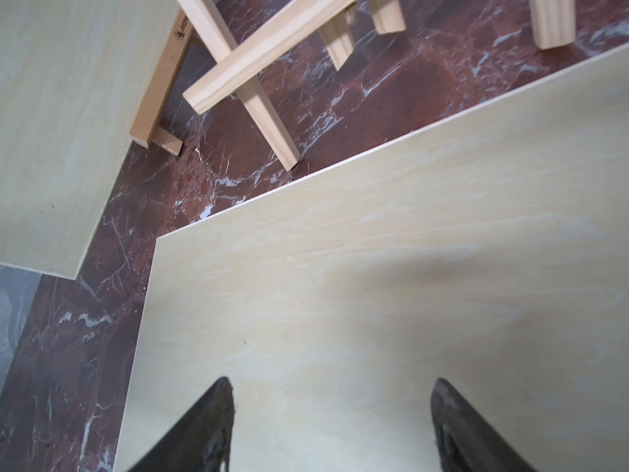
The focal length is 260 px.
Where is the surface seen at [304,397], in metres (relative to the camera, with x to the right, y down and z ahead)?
(-0.005, 0.091, 0.161)

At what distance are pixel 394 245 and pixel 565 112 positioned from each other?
10.3 centimetres

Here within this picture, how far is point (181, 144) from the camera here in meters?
0.37

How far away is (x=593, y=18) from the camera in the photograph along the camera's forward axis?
0.13m

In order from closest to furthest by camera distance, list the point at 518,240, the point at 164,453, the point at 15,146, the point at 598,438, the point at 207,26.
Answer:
the point at 164,453
the point at 598,438
the point at 518,240
the point at 207,26
the point at 15,146

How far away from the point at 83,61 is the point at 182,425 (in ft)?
1.32

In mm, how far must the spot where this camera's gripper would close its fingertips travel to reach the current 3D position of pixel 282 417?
93

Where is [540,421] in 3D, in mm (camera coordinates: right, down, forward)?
(87, 67, 96)

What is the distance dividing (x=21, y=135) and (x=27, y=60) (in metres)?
0.07

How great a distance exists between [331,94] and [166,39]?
0.26 metres

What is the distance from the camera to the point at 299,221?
0.20 meters

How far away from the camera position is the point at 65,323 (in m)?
0.44

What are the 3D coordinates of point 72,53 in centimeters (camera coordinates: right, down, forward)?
(-26.6, -18.8, 31.0)

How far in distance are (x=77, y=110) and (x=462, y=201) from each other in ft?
1.32

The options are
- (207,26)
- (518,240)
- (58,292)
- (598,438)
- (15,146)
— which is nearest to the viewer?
(598,438)

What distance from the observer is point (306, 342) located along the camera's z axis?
0.17 metres

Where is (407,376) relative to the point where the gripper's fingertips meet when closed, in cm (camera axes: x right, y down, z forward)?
(4.1, 1.4, 3.6)

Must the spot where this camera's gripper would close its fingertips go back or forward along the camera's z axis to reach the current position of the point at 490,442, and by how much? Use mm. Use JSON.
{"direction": "back", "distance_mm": 32}

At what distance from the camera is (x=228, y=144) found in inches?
12.17

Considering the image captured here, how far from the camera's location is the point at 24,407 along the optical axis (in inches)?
17.25

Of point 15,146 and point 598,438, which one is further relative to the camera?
point 15,146

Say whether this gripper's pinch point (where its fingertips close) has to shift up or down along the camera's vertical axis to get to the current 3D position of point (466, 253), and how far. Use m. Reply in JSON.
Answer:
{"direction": "up", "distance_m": 0.043}

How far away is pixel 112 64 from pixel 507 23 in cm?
39.9

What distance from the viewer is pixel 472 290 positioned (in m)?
0.12

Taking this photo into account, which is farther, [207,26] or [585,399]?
[207,26]

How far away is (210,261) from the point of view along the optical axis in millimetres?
254

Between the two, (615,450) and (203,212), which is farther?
(203,212)
